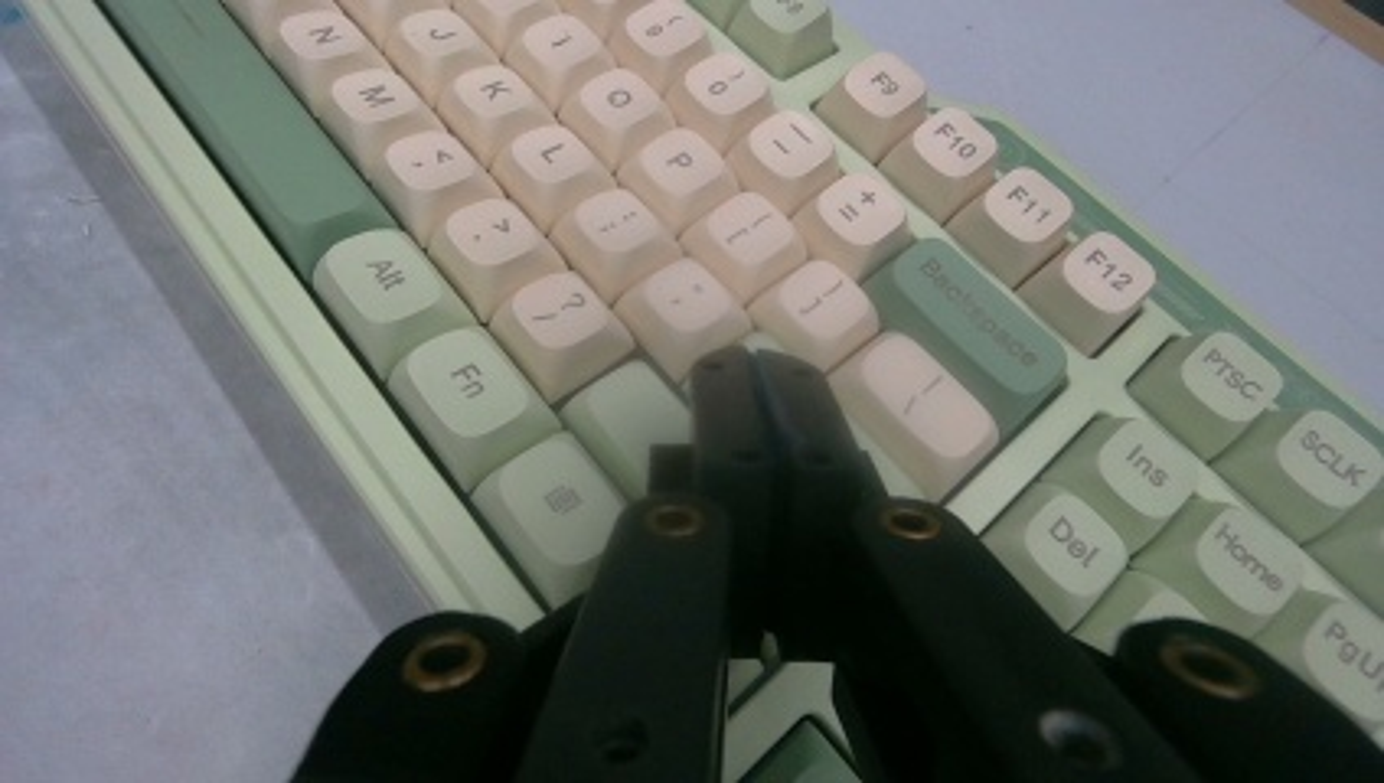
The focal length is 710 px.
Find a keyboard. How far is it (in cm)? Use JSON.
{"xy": [651, 164], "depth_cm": 13.1}
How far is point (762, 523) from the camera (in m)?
0.08
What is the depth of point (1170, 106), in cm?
23.2
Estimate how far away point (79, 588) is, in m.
0.11
